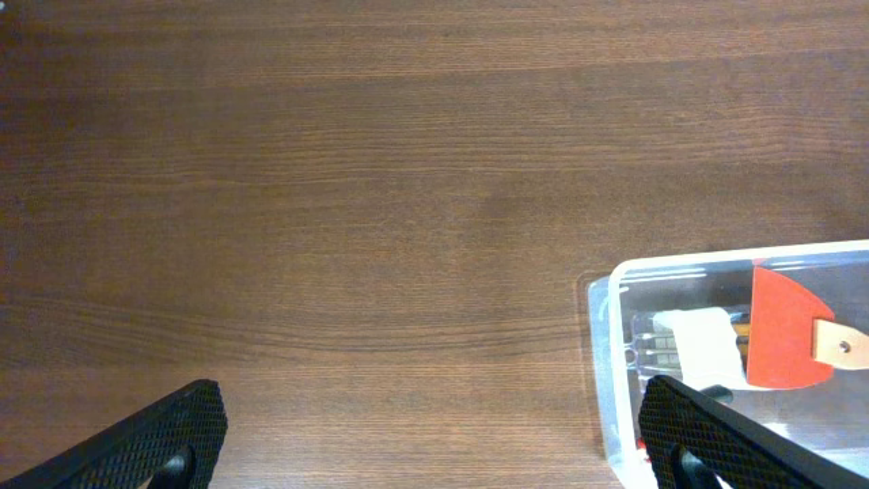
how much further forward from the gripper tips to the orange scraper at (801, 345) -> 8.3 inches.
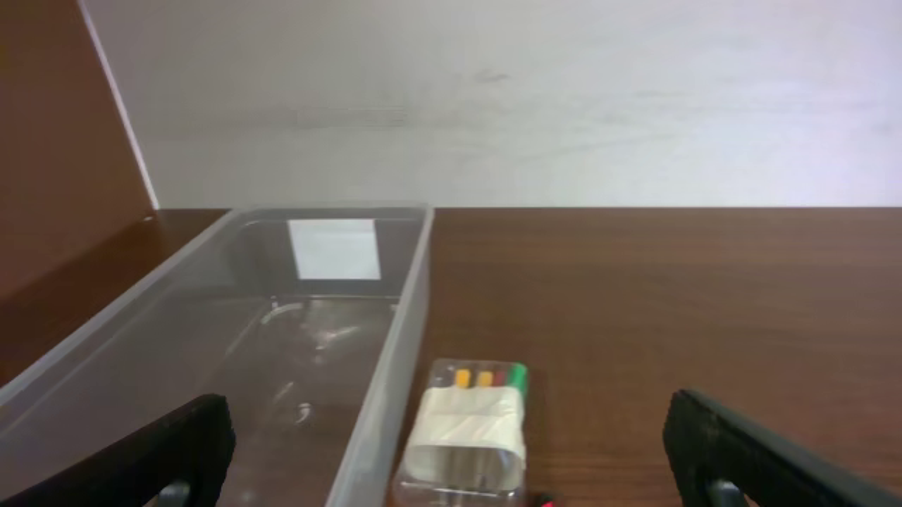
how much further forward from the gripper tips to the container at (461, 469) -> 4.6 inches.
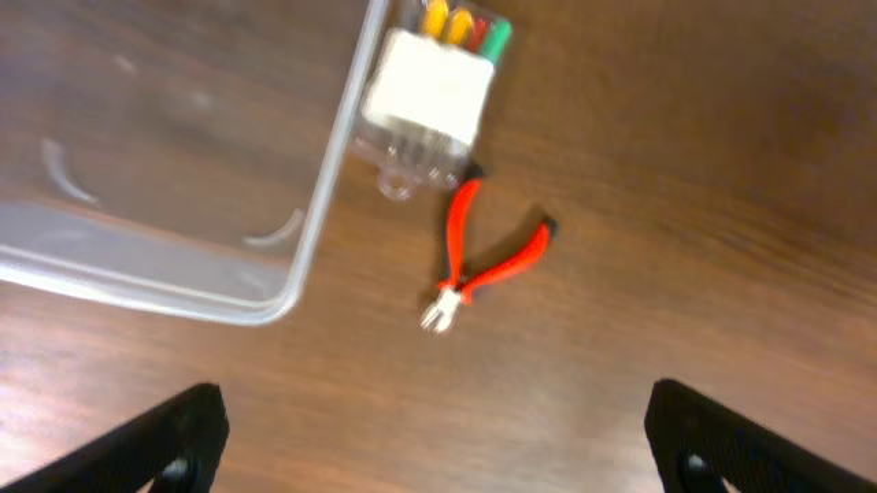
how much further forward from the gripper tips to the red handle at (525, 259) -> 7.8 inches.
